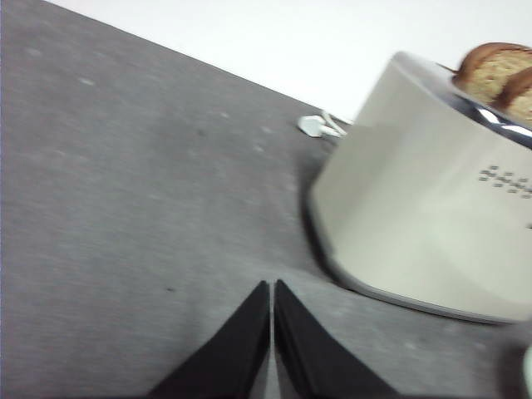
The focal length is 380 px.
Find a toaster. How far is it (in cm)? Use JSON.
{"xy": [432, 216], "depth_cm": 27.6}
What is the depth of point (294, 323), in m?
0.090
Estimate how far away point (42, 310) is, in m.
0.215
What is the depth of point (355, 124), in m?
0.352
